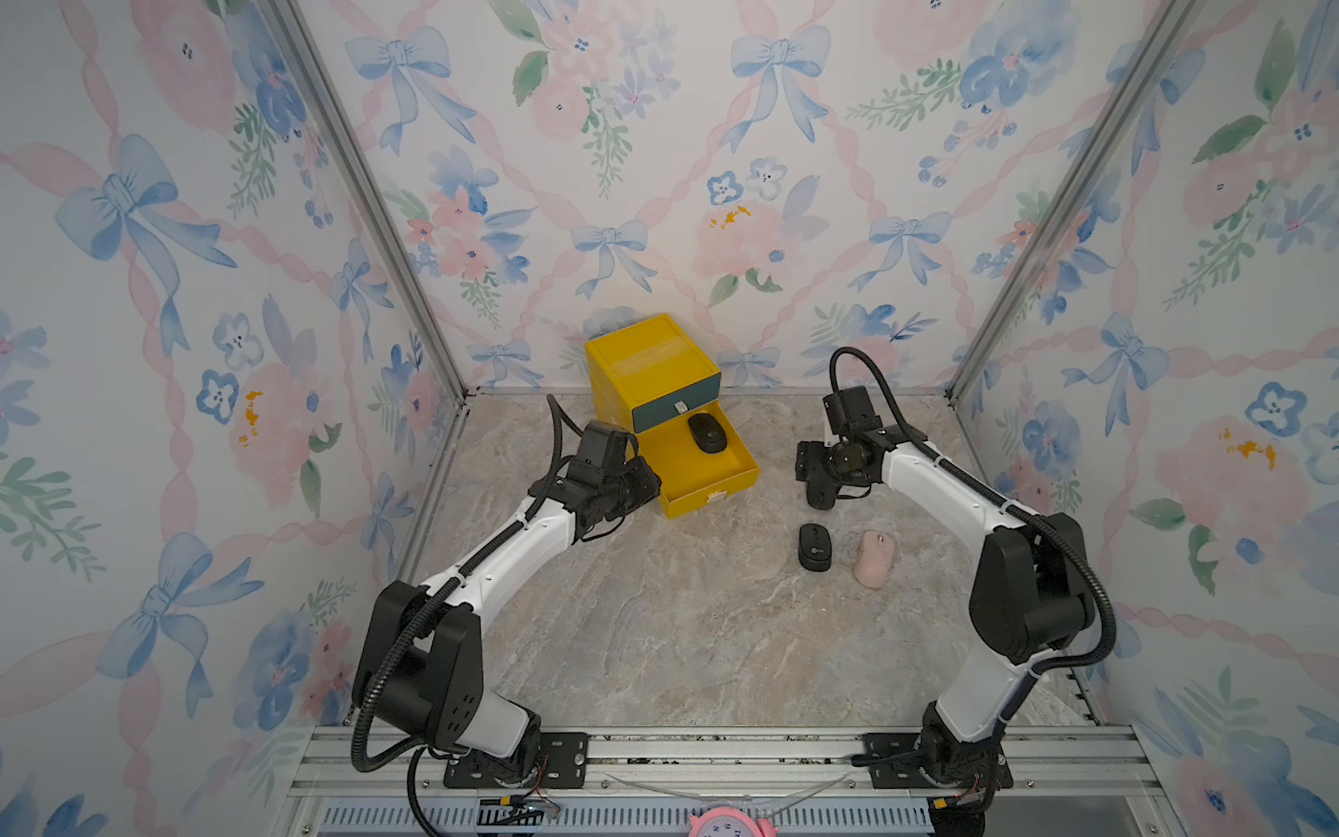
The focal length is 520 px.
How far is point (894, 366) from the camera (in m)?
1.234
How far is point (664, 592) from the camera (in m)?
0.928
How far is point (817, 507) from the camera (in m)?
1.031
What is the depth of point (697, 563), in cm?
96.0
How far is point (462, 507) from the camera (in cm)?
103.8
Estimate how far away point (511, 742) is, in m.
0.631
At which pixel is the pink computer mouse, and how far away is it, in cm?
(873, 559), 94.2 cm
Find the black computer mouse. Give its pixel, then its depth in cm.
(815, 540), 96.7 cm
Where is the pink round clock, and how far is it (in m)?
(716, 821), 0.691 m
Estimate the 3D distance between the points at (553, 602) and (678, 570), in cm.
22.8
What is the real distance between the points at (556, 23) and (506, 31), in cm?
7.2
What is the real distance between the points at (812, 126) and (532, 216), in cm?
50.6
